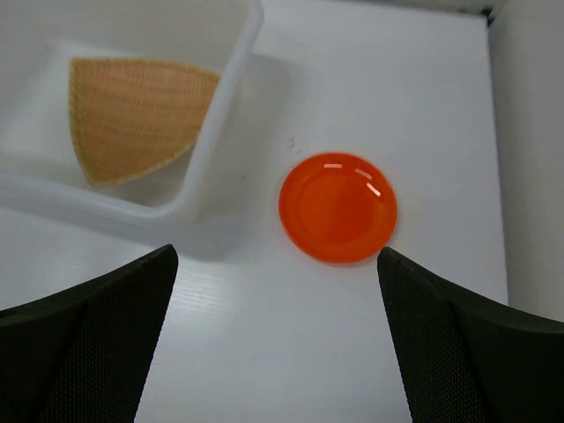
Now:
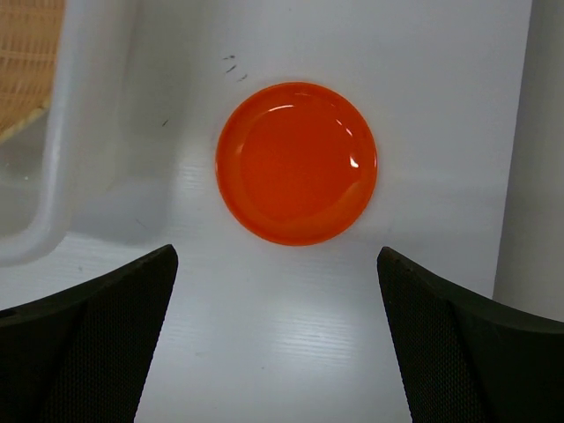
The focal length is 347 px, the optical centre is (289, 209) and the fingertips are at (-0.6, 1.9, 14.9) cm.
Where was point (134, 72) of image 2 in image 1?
[228, 145]
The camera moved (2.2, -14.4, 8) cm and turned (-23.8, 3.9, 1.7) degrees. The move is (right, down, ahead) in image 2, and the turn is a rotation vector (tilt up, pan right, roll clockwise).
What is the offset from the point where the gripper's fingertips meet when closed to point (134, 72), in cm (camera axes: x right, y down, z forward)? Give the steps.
Same point in image 1: (228, 145)
Lens distortion: small
Corrected for the turn = (228, 145) rotated by (23.8, -3.9, -1.7) degrees = (184, -27)
Disparity in y = -27 - 72 = -99 px
Pixels from centre = -27 - 209 = -236 px
Depth = (focal length * move down - pixels from centre * move ahead) / disparity = (347 * (-14.4) - (-236) * 8) / (-99) = (-4996.8 - (-1888)) / (-99) = -3108.8 / (-99) = 31.4 cm
Right of the camera: about -14.2 cm
Down from the camera: about -12.5 cm
Offset = (right, down, depth) - fingertips = (-14.2, -12.5, 31.4) - (-0.6, 1.9, 14.9) = (-13.6, -14.4, 16.5) cm
Between the fingers? no
